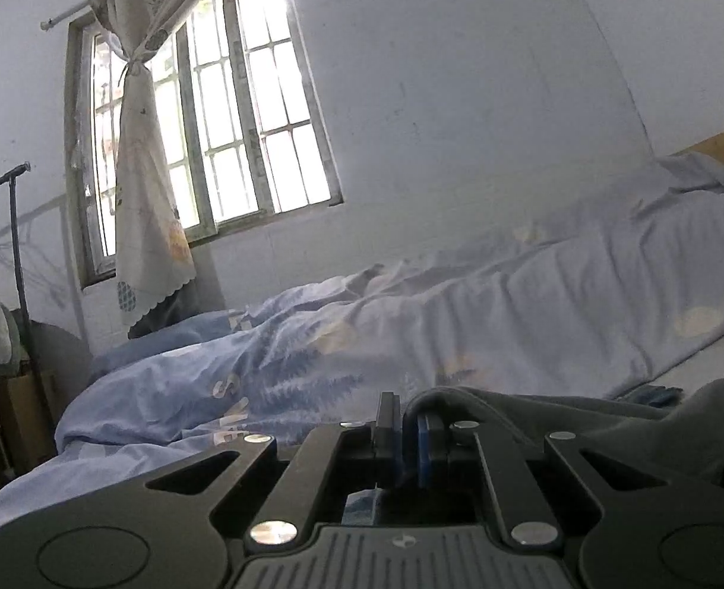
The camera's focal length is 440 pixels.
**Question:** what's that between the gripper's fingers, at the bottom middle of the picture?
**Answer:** it's a fold of dark grey-green cloth.

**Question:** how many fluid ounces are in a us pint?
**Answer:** there are 16 us fluid ounces in a us pint.

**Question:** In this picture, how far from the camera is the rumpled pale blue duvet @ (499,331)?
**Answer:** 29.5 in or so.

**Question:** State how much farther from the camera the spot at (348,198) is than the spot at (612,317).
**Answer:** About 23.9 in.

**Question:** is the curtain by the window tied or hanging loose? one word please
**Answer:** tied

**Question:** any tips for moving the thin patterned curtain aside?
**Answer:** pull it gently so it doesn't tear

